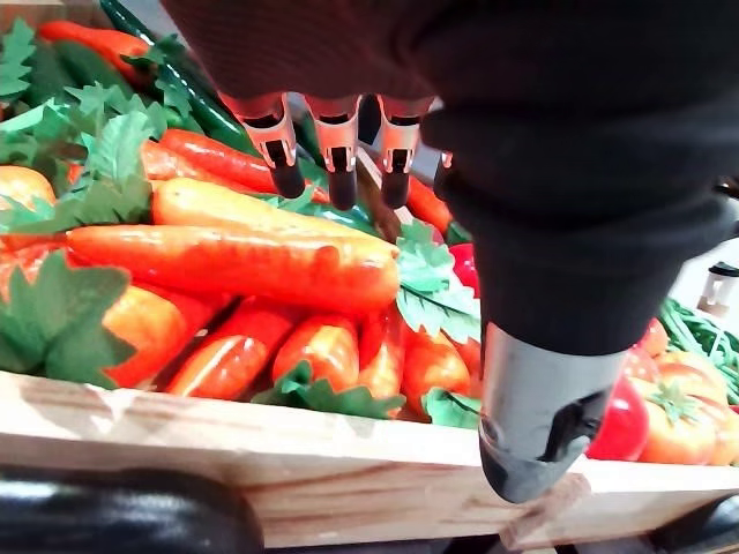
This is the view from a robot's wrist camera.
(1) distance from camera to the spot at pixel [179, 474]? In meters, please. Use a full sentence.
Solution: In camera coordinates, the spot at pixel [179, 474] has a depth of 0.096 m.
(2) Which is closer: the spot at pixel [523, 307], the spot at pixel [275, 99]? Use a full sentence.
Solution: Between the spot at pixel [275, 99] and the spot at pixel [523, 307], the nearer to the camera turns out to be the spot at pixel [523, 307].
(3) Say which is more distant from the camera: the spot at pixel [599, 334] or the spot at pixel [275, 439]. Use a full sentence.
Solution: Of the pair the spot at pixel [599, 334] and the spot at pixel [275, 439], the one farther out is the spot at pixel [275, 439].
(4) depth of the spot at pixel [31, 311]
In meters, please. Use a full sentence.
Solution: The distance between the lens and the spot at pixel [31, 311] is 0.089 m.
